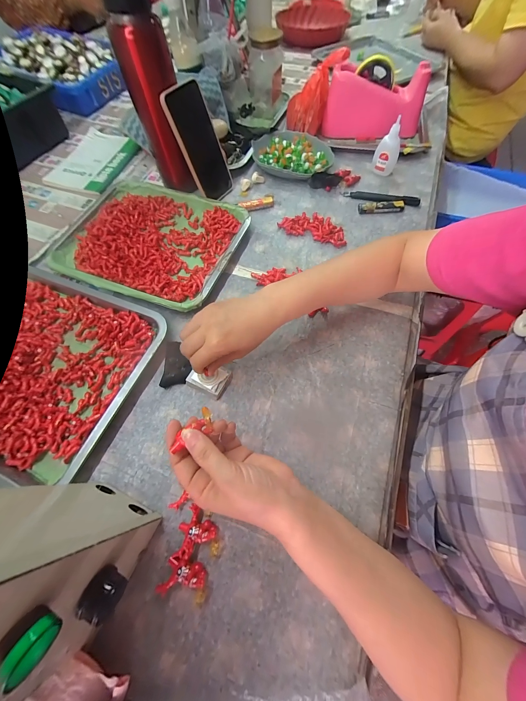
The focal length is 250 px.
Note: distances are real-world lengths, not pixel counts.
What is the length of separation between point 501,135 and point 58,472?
1393 mm

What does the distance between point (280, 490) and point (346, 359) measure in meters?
0.20

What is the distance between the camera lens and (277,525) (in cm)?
20.2

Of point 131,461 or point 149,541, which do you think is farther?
point 131,461

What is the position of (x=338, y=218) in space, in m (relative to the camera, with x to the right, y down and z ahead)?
(0.139, -0.244, 0.468)

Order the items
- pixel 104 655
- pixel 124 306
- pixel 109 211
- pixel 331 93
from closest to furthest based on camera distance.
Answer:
pixel 104 655 → pixel 124 306 → pixel 109 211 → pixel 331 93

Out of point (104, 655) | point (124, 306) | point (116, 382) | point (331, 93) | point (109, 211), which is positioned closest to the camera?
point (104, 655)

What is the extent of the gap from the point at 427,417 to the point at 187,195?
55.9 centimetres

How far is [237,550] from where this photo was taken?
265 mm

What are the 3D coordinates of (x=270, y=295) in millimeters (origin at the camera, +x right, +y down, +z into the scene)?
(9, -65, 298)

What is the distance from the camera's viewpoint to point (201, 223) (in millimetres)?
463

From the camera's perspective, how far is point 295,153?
0.50 meters

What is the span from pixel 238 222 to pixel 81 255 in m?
0.28

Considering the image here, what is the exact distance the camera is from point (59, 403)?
1.095 ft

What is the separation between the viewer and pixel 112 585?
196 millimetres

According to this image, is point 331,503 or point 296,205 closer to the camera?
point 331,503

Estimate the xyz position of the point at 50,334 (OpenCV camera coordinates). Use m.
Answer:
(-0.317, -0.023, 0.377)

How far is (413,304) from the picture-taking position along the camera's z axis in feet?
1.27

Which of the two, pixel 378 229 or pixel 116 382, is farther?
pixel 378 229

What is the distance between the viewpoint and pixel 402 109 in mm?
530

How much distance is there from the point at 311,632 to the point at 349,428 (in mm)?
193

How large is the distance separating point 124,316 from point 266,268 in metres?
0.23

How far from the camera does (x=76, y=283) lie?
1.346 ft
